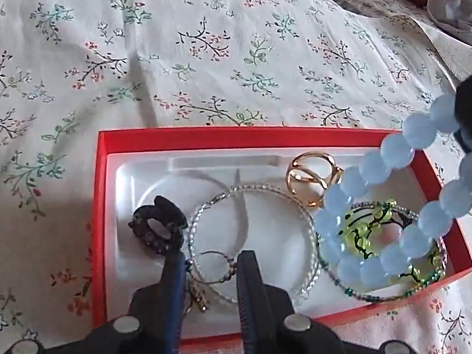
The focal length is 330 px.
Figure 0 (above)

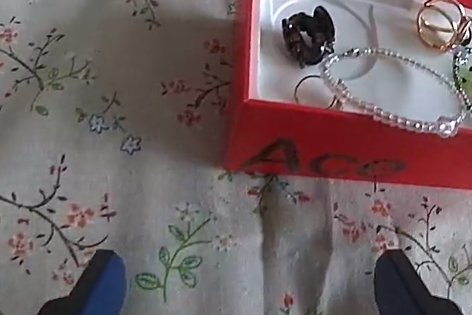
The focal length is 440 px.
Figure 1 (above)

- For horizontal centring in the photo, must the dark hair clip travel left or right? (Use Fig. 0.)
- right
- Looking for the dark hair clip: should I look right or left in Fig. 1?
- right
